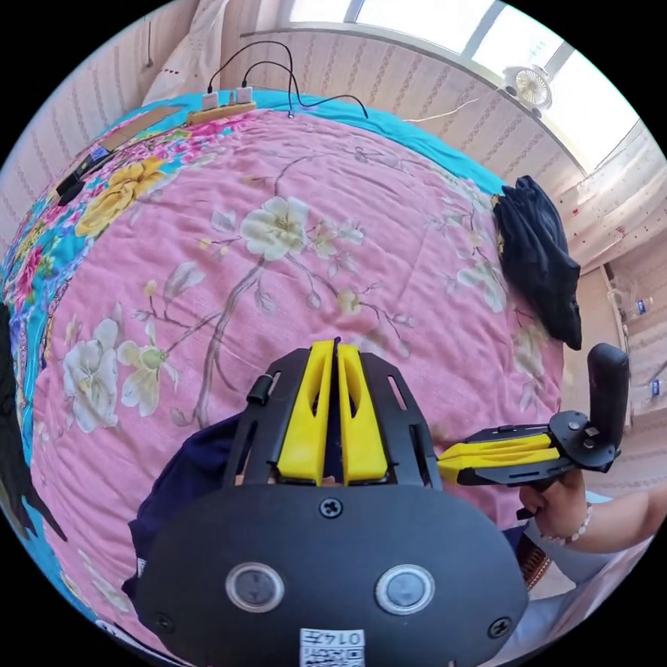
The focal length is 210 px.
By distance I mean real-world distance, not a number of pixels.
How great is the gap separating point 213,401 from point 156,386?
2.38 inches

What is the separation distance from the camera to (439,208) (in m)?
0.321

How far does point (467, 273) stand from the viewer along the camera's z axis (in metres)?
0.276

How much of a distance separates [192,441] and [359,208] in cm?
34.0

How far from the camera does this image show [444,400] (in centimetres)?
20.5

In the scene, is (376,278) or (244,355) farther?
(376,278)

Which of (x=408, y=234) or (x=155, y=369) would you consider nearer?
(x=155, y=369)

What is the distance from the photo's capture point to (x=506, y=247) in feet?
0.970

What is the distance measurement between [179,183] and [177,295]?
24.1 cm

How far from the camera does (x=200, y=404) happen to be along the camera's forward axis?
16.1 cm

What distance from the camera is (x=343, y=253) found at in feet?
0.797

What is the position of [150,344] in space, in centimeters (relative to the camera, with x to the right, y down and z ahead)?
(-18.1, 0.8, 16.3)

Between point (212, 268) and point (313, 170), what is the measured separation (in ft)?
0.746

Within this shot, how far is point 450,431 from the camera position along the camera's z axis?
19.3cm

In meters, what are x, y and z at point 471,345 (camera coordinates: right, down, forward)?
(0.173, 0.014, 0.233)

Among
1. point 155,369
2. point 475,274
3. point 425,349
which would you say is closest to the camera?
point 155,369

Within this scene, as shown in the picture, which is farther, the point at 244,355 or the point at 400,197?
the point at 400,197

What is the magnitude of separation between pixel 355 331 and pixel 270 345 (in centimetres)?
8.5

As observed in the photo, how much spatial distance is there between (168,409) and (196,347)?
0.214ft

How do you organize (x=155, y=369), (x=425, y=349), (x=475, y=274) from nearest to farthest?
1. (x=155, y=369)
2. (x=425, y=349)
3. (x=475, y=274)

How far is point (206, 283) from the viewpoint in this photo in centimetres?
19.3

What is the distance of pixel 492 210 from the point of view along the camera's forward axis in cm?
35.7

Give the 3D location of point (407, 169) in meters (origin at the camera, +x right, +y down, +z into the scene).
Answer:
(0.148, -0.338, 0.345)
